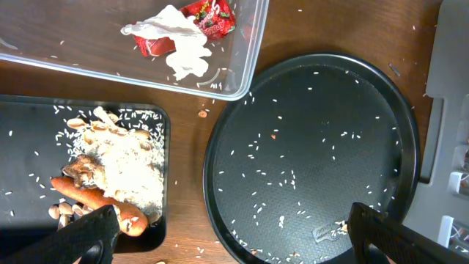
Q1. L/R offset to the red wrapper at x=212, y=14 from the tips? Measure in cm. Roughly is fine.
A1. About 3 cm left.

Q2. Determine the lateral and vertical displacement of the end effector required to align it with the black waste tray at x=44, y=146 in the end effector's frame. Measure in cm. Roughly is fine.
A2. It's 24 cm left and 7 cm down.

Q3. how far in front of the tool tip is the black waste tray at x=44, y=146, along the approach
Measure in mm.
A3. I'd say 188 mm.

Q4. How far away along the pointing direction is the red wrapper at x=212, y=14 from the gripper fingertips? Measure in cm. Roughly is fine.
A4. Looks like 27 cm.

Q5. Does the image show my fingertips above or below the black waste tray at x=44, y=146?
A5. The fingertips appear below the black waste tray at x=44, y=146 in the image.

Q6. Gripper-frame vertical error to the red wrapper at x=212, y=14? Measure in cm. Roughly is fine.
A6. Shift 7 cm up.

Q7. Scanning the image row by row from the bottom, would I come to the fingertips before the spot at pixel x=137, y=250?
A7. No.

